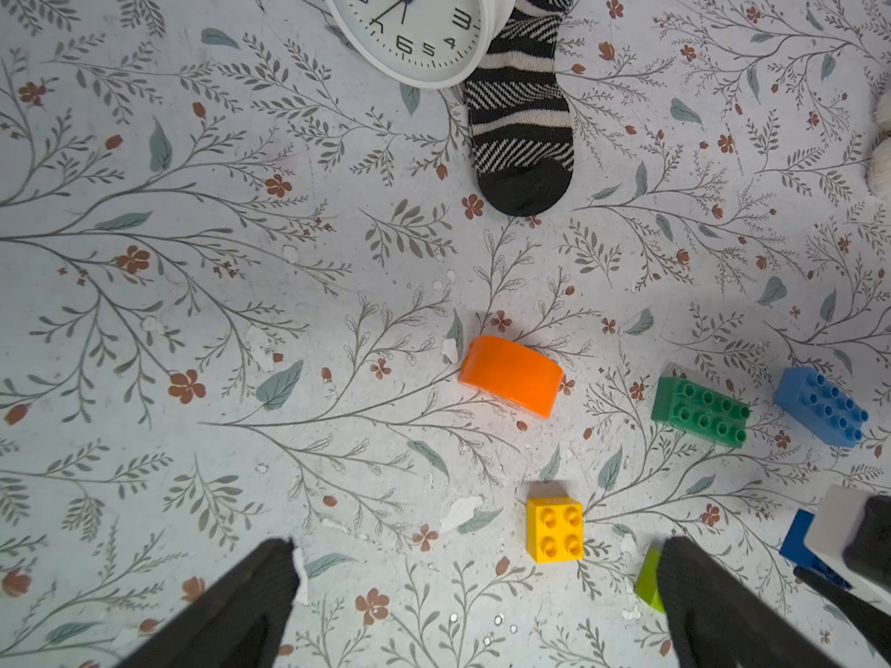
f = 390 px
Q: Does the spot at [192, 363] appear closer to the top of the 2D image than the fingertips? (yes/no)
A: Yes.
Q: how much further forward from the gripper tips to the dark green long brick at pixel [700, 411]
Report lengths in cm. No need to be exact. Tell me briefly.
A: Estimated 17 centimeters.
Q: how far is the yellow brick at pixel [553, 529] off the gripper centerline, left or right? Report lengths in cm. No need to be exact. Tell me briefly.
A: 4 centimeters to the right, approximately.
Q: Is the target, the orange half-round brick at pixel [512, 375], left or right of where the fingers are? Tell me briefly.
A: For the orange half-round brick at pixel [512, 375], it's right.
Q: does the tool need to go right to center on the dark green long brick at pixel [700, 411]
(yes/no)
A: yes
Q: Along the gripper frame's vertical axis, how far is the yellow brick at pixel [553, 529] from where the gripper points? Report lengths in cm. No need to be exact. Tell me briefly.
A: It's 12 centimeters down in the gripper's frame.
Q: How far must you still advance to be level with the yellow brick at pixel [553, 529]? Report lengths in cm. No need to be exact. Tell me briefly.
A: 11 centimeters more.
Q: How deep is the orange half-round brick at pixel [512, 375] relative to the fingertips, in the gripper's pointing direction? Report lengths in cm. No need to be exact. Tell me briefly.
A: Something like 14 centimeters.
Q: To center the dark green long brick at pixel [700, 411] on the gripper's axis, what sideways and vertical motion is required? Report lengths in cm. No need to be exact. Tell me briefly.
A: You'd move 15 centimeters to the right and 8 centimeters down.
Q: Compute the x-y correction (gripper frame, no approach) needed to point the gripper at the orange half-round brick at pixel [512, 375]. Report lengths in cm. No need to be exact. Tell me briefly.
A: Go 1 centimeter to the right and 4 centimeters down.
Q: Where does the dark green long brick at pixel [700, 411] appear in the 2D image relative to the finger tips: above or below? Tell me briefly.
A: In the 2D image, the dark green long brick at pixel [700, 411] is above the finger tips.
